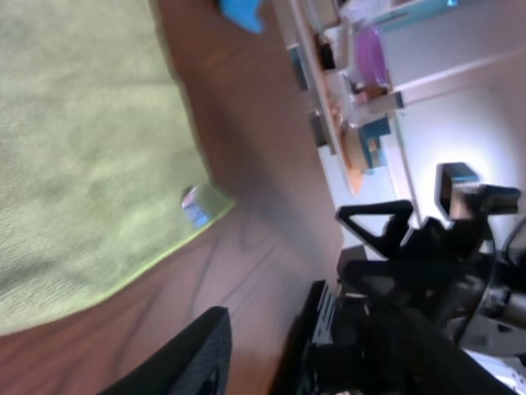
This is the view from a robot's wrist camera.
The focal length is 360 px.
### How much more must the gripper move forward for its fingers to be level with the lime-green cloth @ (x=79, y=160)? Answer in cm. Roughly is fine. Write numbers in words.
fifteen centimetres

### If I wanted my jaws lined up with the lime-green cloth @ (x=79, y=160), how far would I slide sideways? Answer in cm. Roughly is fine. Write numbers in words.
fifteen centimetres left

